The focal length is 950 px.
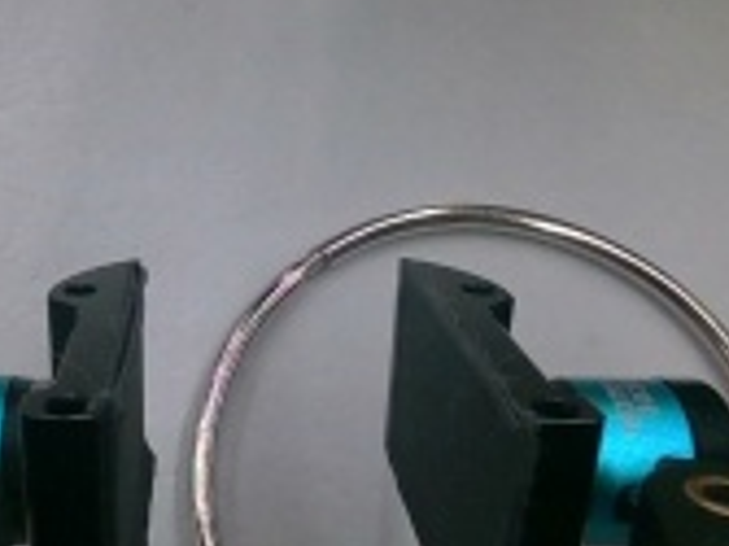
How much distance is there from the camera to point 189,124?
0.497 ft

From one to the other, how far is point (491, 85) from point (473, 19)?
14mm

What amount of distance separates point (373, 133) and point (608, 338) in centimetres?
4.9

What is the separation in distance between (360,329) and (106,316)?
6.3 cm

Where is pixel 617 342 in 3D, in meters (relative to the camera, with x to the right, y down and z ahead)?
(0.038, 0.011, 0.154)

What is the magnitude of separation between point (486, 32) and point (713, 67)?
4.2cm

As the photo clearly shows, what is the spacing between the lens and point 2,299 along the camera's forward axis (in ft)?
0.426

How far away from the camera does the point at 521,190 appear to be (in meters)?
0.162

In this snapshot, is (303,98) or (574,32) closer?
(303,98)

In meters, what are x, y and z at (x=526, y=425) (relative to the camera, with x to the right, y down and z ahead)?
(0.012, 0.012, 0.076)

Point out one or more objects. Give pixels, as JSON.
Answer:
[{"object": "ring", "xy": [486, 220]}]

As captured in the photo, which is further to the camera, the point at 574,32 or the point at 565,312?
the point at 574,32

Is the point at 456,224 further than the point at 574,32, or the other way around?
the point at 574,32

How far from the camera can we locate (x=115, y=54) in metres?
0.154

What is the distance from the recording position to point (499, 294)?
9.9 cm

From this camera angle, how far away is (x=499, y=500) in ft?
0.263

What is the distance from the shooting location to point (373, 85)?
16.4 cm

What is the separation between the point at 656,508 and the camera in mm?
73
